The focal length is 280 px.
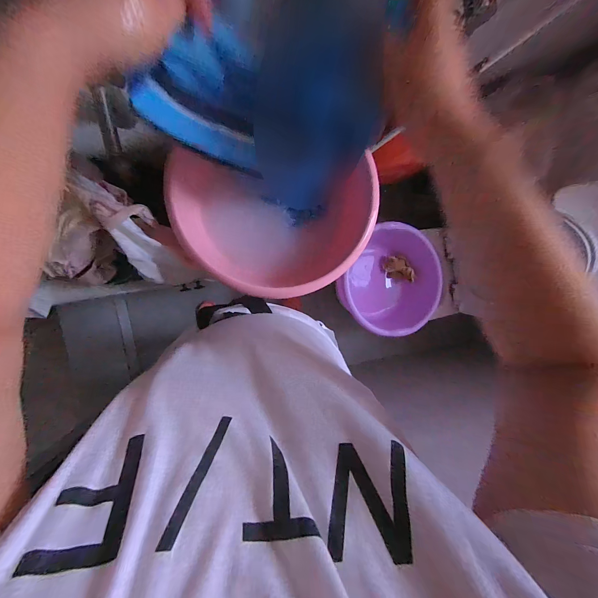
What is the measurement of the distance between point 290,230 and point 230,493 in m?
0.505

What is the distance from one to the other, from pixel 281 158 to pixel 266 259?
8.12 inches

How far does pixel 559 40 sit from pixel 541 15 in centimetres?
28.9

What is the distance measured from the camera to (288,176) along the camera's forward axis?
554 millimetres

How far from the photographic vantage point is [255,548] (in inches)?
6.51

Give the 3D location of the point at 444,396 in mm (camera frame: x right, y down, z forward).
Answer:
(610, 408, 1178)

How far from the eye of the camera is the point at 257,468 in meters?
0.201

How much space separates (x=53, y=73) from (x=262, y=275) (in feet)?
1.552

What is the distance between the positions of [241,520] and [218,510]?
1.6 cm

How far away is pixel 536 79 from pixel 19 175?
1.122 m

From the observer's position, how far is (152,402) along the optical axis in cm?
22.8

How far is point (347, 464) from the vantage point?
214mm

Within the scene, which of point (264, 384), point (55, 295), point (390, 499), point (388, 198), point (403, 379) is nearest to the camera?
point (390, 499)

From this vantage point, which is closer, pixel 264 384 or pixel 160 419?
pixel 160 419

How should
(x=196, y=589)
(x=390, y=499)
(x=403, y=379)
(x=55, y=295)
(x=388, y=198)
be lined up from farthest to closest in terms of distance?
1. (x=403, y=379)
2. (x=388, y=198)
3. (x=55, y=295)
4. (x=390, y=499)
5. (x=196, y=589)

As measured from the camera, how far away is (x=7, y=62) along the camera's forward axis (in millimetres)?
163

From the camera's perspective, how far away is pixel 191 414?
228 mm

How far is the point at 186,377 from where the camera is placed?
26.5 centimetres

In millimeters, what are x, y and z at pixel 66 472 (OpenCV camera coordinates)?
(-145, 108, 175)

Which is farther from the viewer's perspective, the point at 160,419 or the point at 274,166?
the point at 274,166

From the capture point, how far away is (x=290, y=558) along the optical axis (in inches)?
6.38

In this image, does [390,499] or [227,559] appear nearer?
[227,559]

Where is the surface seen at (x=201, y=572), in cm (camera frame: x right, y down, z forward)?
(-5.2, 14.6, 15.0)
